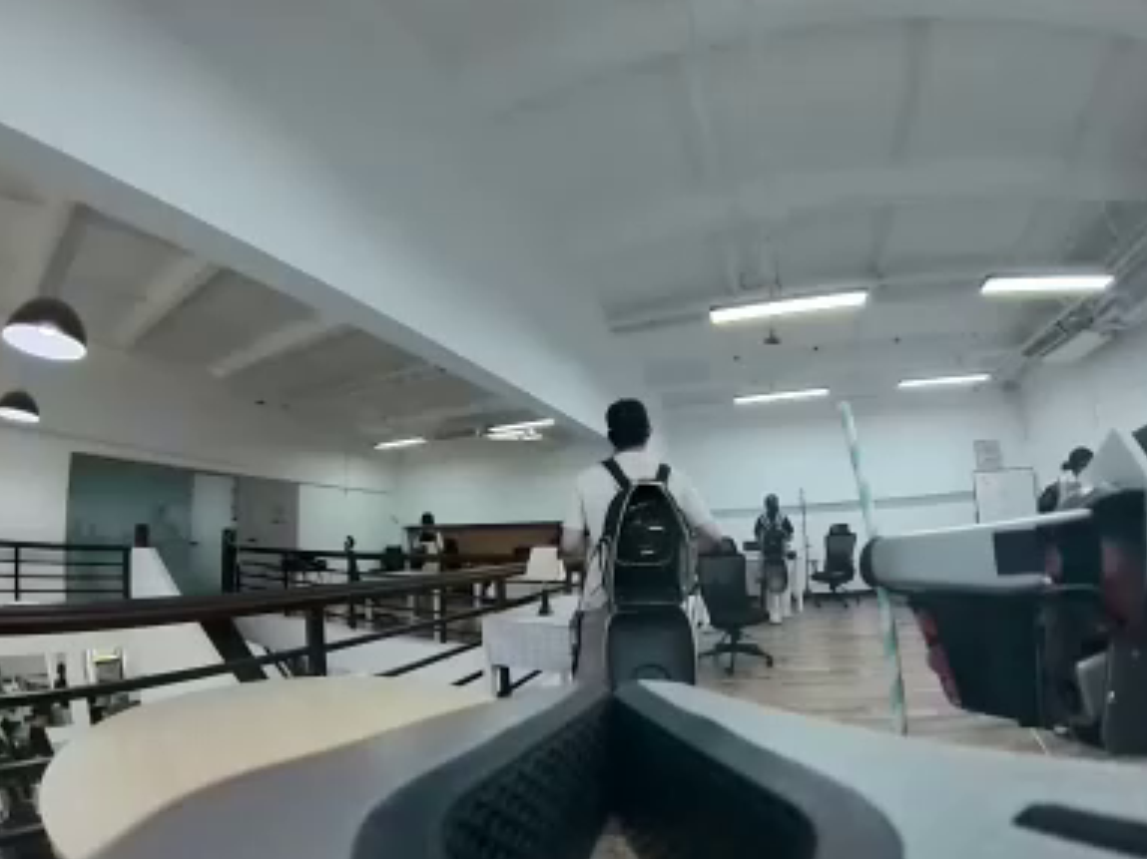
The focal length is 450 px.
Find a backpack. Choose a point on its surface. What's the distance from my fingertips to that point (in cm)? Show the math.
Where the fingertips would meet: at (645, 678), depth ~ 11.0 cm
Backpack: at (645, 531), depth ~ 151.6 cm
Ahead = object depth - fingertip depth = 151.6 - 11.0 = 140.6 cm
Right of the fingertips ~ 9.8 cm
Down from the fingertips ~ 15.2 cm
Distance = sqrt(ahead**2 + right**2 + down**2) = sqrt(140.6**2 + 9.8**2 + 15.2**2) = 141.8 cm
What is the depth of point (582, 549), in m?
1.725
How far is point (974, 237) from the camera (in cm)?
318.0
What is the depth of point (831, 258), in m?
3.721
